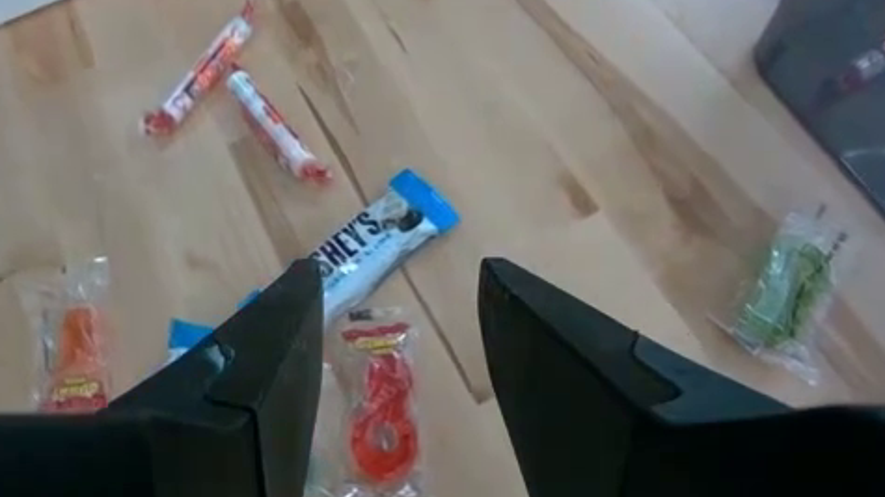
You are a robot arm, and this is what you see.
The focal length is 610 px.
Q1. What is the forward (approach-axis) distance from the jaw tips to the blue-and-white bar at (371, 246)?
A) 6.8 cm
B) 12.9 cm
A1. B)

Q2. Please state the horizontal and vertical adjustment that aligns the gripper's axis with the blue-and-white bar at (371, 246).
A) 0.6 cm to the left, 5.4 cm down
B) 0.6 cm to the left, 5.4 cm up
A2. A)

